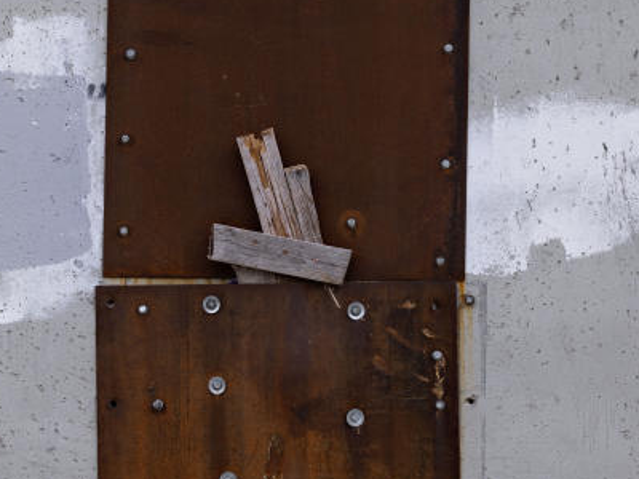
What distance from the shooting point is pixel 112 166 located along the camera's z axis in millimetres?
5090

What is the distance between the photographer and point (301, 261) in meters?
5.05

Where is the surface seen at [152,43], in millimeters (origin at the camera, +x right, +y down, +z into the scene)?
(-566, -663, 5108)

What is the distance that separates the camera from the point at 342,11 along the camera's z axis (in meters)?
5.15

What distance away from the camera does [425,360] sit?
202 inches

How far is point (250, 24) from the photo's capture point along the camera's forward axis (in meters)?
5.13

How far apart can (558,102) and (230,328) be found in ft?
4.47

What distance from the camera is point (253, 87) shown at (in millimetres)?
5123

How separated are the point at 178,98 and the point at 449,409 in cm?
141

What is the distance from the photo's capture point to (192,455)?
16.6ft

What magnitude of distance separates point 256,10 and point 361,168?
0.65 m

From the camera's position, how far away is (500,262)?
517 centimetres

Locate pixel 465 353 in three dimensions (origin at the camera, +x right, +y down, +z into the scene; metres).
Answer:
(0.50, 0.39, 5.16)

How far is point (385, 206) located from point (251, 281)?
527 millimetres

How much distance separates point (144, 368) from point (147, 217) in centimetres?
51

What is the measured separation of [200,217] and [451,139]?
0.90 metres

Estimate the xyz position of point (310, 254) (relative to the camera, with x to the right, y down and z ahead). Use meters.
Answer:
(-0.03, 0.05, 5.05)

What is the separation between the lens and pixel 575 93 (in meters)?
5.20
